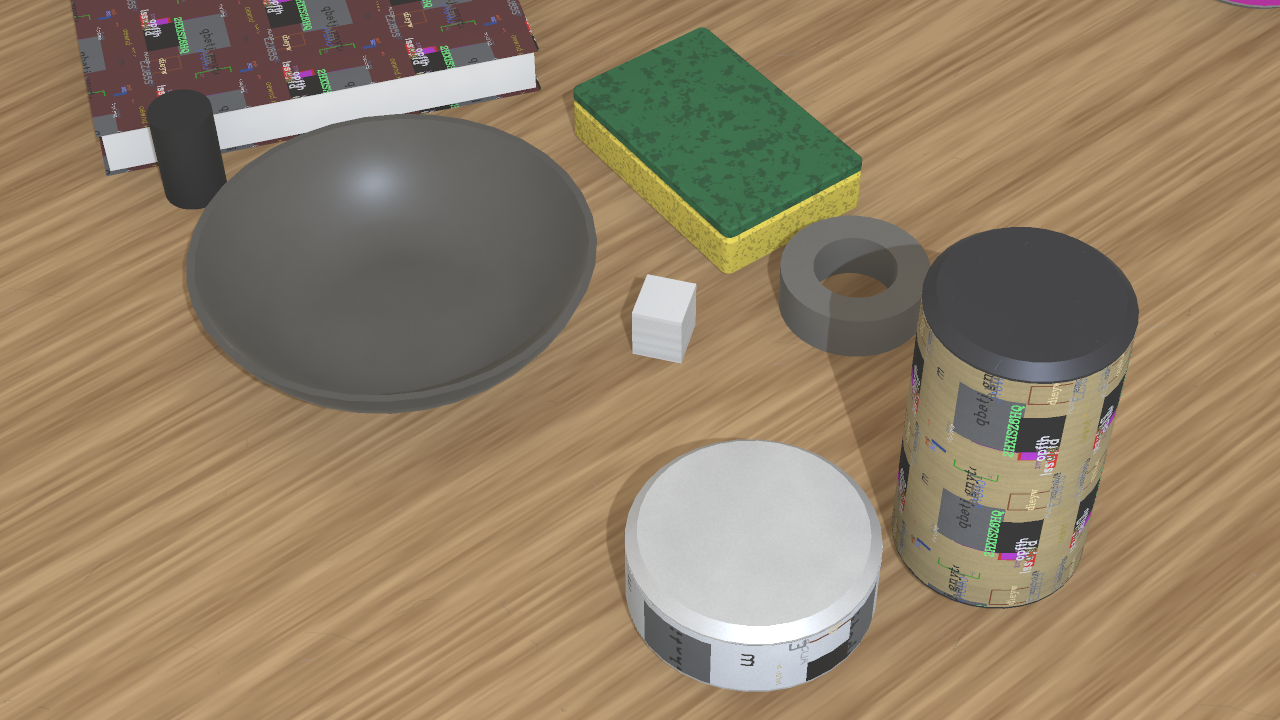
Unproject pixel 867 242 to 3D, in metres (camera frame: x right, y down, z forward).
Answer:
(0.087, -0.045, 0.808)

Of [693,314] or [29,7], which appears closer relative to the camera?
[693,314]

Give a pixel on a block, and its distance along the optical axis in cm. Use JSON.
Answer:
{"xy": [664, 318], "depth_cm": 77.5}

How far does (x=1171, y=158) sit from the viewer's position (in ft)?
2.838

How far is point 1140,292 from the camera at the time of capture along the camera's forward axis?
81.3cm

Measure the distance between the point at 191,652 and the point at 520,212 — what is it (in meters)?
0.219

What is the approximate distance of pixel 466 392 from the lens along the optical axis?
735mm

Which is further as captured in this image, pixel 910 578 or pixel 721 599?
pixel 910 578

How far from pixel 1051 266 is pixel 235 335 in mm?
300

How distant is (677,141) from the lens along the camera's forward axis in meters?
0.835

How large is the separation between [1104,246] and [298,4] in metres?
0.353

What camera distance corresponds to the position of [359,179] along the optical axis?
2.720ft

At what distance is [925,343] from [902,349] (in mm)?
147

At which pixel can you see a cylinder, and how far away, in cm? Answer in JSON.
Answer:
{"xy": [186, 148], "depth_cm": 82.5}

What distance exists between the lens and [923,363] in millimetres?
653

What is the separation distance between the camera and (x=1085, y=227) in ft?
2.749

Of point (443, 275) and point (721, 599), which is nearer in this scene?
point (721, 599)

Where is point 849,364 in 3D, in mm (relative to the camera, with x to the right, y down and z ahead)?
(78, 2, 789)

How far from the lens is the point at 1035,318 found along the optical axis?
2.086 ft
